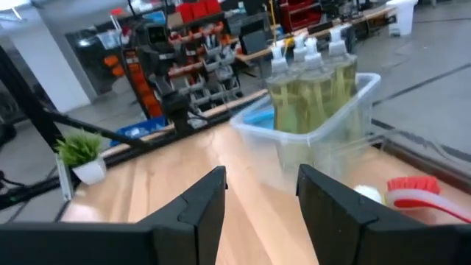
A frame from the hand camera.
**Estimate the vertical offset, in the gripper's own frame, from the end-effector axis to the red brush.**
5 in down

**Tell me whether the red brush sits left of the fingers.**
no

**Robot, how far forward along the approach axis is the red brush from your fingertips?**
about 7 in

